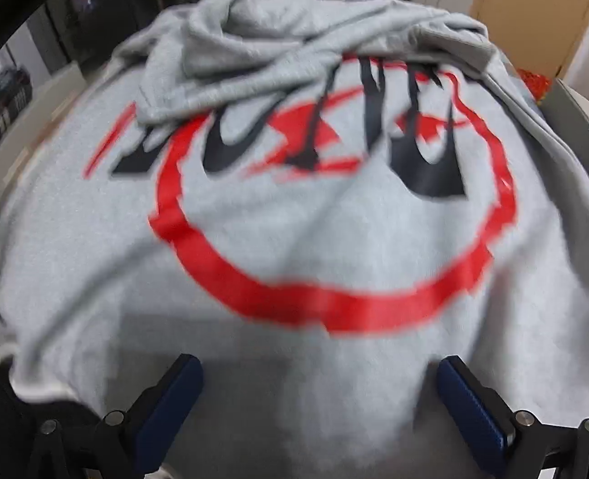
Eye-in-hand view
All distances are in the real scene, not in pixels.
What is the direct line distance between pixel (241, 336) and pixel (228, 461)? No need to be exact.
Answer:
around 6 centimetres
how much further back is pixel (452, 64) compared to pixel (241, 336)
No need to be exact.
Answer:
around 10 centimetres
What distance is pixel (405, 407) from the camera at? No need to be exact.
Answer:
around 9 centimetres
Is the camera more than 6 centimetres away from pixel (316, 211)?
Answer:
yes
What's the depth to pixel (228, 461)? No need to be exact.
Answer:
around 9 centimetres
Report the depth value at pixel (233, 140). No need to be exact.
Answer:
around 17 centimetres
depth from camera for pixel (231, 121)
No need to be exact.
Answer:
around 18 centimetres
